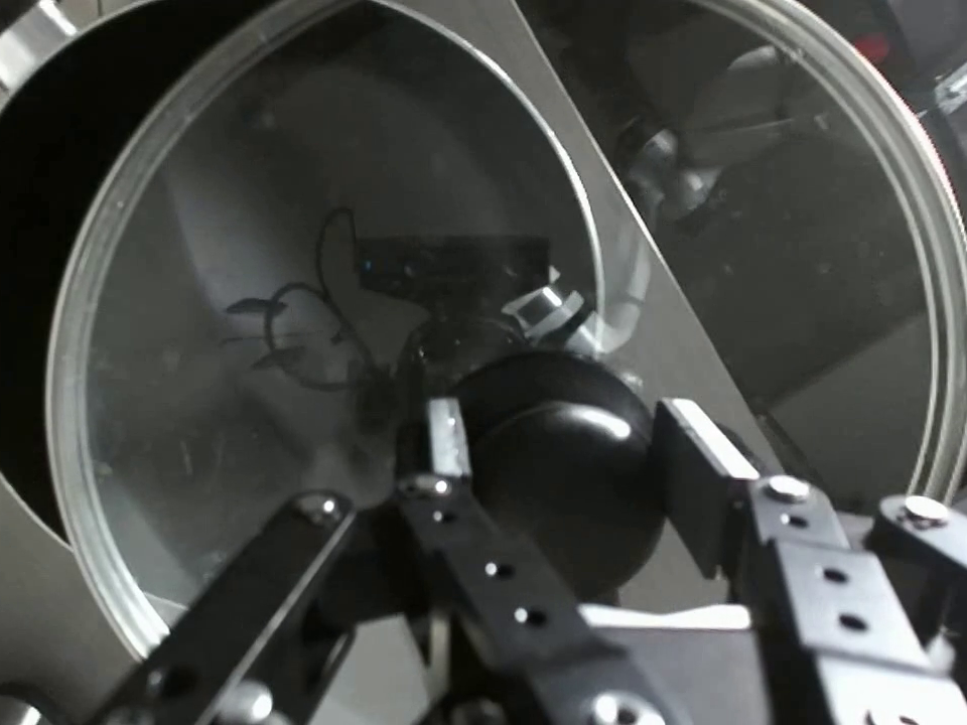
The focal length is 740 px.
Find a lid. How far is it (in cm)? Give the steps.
Position in the image: (435, 184)
Edge pixels: (52, 357), (946, 184)
Span in the image = sqrt((946 - 52)^2 + (357 - 184)^2) = 911 px
Physical span ≈ 23.2 cm
Distance from the camera = focal length * physical span / span in the image = 740 * 23.2 / 911 = 18.8 cm
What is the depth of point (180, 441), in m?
0.209
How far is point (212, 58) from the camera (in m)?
0.183
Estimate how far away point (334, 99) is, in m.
0.197
